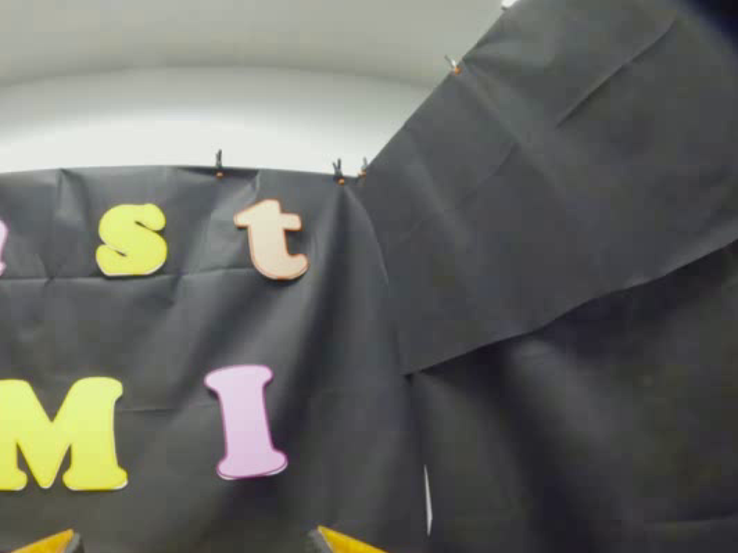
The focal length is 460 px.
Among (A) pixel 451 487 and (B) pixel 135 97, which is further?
(B) pixel 135 97

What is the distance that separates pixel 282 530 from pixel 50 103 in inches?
98.87

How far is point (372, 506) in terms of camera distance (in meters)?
0.986

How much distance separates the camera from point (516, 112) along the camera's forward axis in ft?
2.908

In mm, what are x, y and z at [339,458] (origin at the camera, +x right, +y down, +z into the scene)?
(-52, 501, 1027)

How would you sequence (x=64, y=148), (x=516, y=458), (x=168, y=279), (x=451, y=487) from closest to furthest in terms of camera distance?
(x=516, y=458)
(x=451, y=487)
(x=168, y=279)
(x=64, y=148)

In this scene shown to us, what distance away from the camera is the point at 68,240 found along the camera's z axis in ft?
3.509

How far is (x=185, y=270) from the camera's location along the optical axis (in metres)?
1.179

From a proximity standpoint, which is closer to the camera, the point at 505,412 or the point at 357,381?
the point at 505,412

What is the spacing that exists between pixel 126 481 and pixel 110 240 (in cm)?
77.9

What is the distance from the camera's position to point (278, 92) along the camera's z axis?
251.7cm

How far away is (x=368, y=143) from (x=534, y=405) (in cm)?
207.2

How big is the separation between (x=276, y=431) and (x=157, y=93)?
2.169 metres

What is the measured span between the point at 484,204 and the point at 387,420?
64.8 cm

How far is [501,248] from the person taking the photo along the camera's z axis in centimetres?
94.2

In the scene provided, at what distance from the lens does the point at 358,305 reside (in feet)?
4.183

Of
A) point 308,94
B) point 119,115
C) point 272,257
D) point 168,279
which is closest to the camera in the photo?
point 168,279

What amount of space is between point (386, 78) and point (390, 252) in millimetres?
2312

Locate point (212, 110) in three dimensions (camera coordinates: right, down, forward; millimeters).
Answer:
(-738, -1059, 2195)

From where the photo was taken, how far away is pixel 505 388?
2.952ft

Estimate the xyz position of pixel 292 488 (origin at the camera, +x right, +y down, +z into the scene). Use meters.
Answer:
(-0.154, 0.566, 0.942)

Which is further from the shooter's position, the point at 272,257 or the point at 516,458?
the point at 272,257

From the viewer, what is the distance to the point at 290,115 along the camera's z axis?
94.67 inches
